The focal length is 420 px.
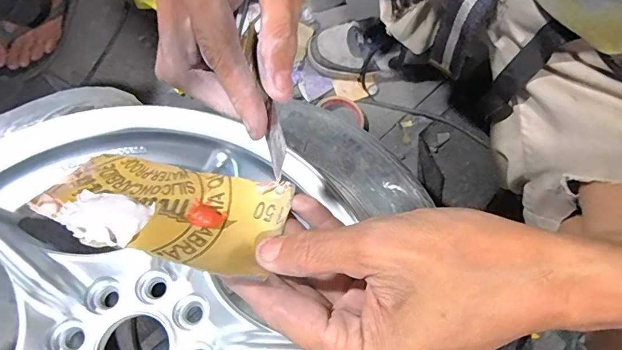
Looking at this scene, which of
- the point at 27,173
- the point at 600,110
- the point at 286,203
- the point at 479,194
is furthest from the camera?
the point at 479,194

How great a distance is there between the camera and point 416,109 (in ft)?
2.317

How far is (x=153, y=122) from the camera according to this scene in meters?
0.397

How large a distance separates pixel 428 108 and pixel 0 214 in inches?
23.27

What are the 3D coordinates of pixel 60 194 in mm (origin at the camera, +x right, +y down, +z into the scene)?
(-119, 9, 204)

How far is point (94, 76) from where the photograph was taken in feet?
2.504

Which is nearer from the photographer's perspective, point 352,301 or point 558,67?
point 352,301

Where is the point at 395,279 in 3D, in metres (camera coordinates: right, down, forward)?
(0.033, 0.040, 0.157)

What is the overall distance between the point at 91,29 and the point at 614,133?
2.661 feet

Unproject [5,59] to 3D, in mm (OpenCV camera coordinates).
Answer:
(-521, -196, 748)

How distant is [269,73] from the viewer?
224mm

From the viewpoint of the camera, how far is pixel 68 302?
0.335 meters

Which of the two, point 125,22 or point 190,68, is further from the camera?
point 125,22

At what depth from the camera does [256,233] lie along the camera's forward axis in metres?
0.213

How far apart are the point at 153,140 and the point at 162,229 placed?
0.731ft

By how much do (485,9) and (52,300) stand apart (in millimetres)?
430

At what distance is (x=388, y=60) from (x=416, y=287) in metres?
0.582

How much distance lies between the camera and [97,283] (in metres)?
0.350

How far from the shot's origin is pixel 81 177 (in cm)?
21.8

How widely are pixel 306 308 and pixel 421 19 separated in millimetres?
407

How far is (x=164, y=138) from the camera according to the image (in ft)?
1.307

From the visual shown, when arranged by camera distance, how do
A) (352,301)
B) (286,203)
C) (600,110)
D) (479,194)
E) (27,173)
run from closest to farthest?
(352,301), (286,203), (600,110), (27,173), (479,194)
